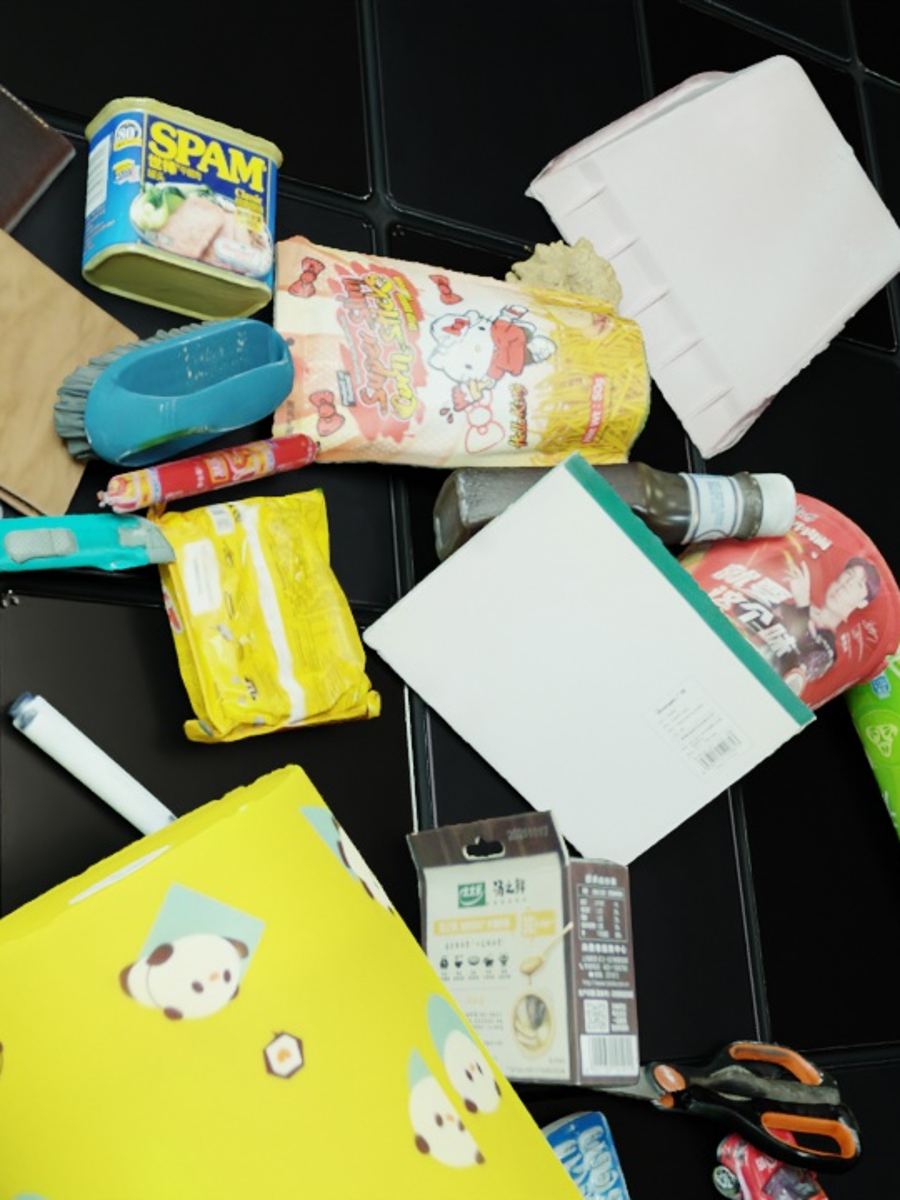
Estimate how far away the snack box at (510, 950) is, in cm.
75.8
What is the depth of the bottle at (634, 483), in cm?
84.9
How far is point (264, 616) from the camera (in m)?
0.742
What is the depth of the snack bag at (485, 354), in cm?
84.7
